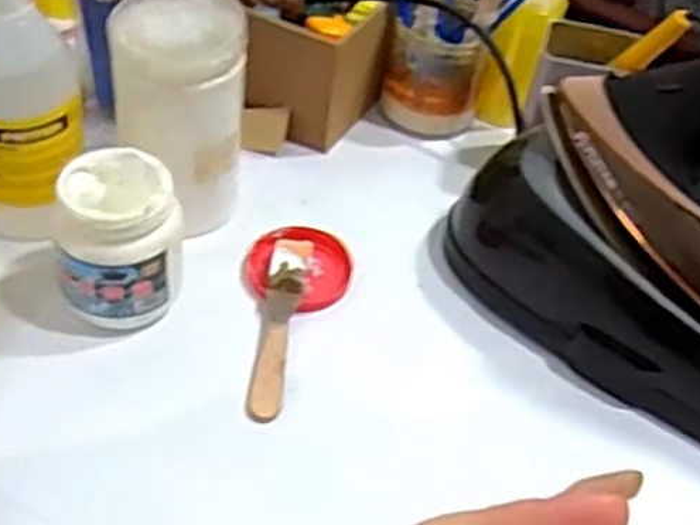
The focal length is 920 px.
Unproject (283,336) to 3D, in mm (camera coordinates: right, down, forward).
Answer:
(-42, 46, 570)

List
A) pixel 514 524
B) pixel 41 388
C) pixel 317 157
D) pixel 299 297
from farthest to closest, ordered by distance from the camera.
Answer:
pixel 317 157 > pixel 299 297 > pixel 41 388 > pixel 514 524

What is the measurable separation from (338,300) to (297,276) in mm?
33

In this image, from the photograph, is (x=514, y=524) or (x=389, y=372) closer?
(x=514, y=524)

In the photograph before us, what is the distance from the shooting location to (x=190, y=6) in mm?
579

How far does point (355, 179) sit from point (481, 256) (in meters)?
0.13

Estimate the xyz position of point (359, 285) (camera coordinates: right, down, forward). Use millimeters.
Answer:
(6, 15, 628)

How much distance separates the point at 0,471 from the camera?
488 millimetres

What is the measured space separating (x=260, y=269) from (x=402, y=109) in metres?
0.22

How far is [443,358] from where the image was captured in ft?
1.92

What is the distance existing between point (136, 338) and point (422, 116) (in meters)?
0.32

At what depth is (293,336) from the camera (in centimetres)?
57.4

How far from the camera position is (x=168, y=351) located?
22.06 inches

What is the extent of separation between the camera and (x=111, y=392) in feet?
1.75

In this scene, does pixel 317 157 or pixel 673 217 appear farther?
pixel 317 157

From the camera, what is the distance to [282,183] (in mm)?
695

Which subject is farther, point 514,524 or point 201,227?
point 201,227

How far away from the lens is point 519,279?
616 mm

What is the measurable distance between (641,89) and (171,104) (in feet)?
0.93

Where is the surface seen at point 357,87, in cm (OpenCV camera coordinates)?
(0.5, -14.1, 74.0)

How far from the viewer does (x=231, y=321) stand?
58.4cm

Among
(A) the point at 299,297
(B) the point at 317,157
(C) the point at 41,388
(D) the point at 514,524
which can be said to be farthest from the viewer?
(B) the point at 317,157

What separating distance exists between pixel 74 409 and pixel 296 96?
1.005ft
